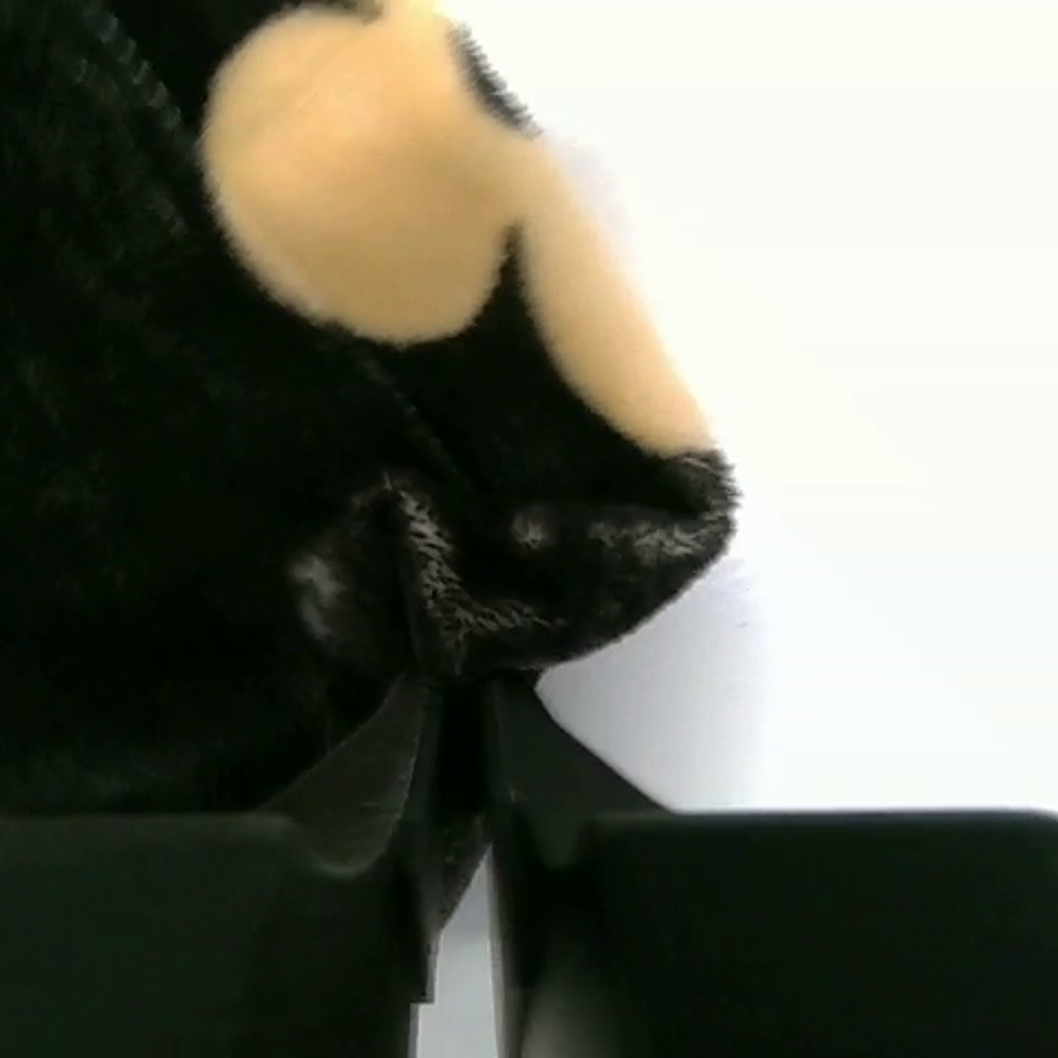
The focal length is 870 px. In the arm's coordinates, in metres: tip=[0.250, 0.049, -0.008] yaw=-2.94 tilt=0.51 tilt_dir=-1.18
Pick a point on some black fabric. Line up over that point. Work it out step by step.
Black fabric: pixel (113, 530)
Where the gripper would land: (465, 655)
Offset right in the image ≈ -0.061 m
Offset up in the image ≈ 0.024 m
Image right, in the arm's axes = (cos(yaw), sin(yaw)) = (cos(-2.94), sin(-2.94)) = (-0.980, -0.200)
Image up, in the arm's axes = (-sin(yaw), cos(yaw)) = (0.200, -0.980)
Move = offset right × image right + offset up × image up = -0.061 × (-0.980, -0.200) + 0.024 × (0.200, -0.980) = (0.065, -0.011) m
New position = tip + move = (0.250, 0.049) + (0.065, -0.011) = (0.315, 0.038) m
Distance to move = √(0.065² + (-0.011)²) = 0.066 m
Lined up already (within 0.02 m)? 0.066 ≥ 0.02, so no
